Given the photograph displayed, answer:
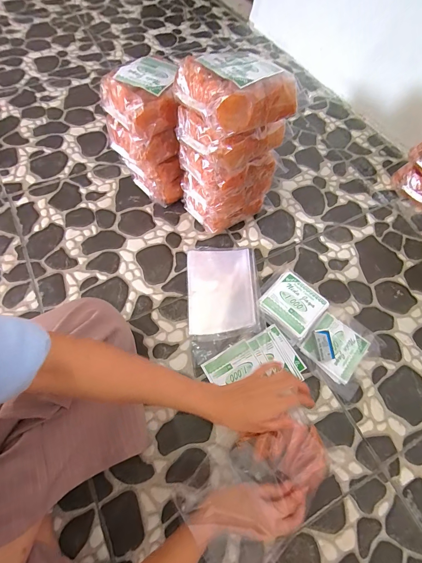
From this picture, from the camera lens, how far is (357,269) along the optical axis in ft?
1.959

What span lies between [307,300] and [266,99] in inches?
12.96

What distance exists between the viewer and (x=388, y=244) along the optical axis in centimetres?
62.4

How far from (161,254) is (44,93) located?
59.4cm

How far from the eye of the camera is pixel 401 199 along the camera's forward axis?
2.241 ft

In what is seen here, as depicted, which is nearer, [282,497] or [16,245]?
[282,497]

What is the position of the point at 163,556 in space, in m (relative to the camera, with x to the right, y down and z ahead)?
(-0.050, 0.291, 0.305)

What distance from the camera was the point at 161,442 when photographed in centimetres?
44.9

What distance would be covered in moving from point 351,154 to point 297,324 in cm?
51.0

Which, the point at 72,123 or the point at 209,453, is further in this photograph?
the point at 72,123

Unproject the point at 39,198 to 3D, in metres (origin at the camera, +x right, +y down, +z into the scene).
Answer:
(-0.380, -0.183, 0.637)

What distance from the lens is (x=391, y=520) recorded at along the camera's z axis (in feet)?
1.358

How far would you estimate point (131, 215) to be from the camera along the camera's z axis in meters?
0.643

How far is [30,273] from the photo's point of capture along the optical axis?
55.8 centimetres

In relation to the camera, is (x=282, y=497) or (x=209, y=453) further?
(x=209, y=453)

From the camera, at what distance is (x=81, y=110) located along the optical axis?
2.495 feet

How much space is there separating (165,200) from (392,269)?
0.505 meters

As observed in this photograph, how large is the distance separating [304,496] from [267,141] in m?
0.519

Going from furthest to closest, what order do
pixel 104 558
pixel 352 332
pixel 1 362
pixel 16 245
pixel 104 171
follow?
pixel 104 171 → pixel 16 245 → pixel 352 332 → pixel 104 558 → pixel 1 362

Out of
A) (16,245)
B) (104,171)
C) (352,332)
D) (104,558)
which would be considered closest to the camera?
(104,558)

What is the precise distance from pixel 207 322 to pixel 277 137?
33.5 centimetres

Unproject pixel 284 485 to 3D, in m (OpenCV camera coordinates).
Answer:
(0.101, 0.280, 0.395)

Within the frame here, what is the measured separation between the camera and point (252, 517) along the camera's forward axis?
1.155ft
